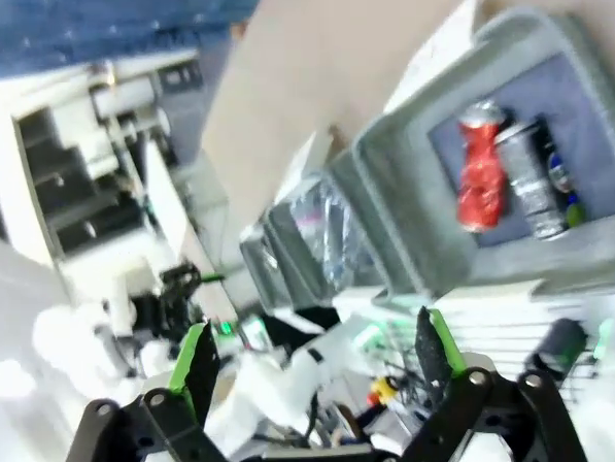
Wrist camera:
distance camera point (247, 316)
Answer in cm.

220.3 centimeters.

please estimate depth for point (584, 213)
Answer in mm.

304 millimeters.

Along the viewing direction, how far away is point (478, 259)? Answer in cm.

43.8 centimeters.

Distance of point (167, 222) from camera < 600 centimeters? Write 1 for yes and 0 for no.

1

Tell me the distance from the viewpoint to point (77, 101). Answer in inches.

178.3 inches.

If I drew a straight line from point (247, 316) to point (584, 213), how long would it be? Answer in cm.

207.1 centimeters.

